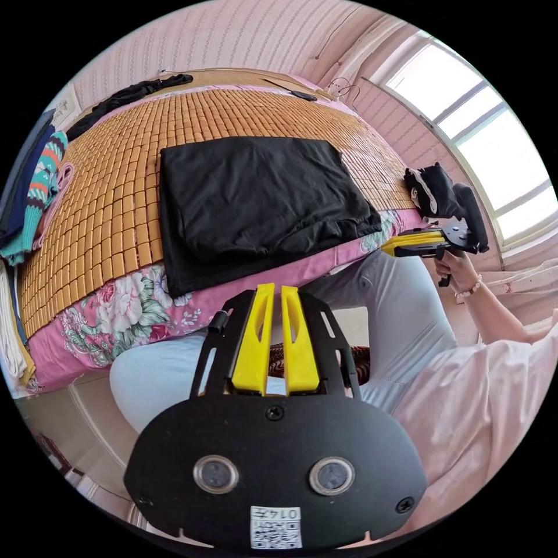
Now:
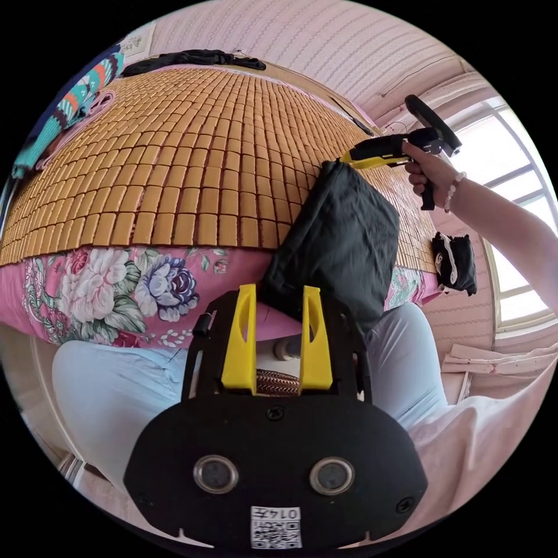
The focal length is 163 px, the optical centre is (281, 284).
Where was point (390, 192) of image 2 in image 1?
[342, 148]
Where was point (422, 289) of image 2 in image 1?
[400, 226]
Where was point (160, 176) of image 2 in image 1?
[141, 216]
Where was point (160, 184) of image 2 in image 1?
[144, 221]
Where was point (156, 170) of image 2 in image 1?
[137, 213]
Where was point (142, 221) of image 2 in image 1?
[141, 250]
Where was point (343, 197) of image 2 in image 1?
[284, 174]
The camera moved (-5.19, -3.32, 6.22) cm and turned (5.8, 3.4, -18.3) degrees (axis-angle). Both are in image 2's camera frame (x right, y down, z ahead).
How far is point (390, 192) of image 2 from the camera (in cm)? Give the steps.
Same point in image 1: (342, 148)
Lens distortion: too large to triangulate
Depth ≈ 44.0 cm
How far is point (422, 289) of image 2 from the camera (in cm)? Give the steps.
Same point in image 1: (400, 226)
Lens distortion: too large to triangulate
Depth ≈ 42.1 cm
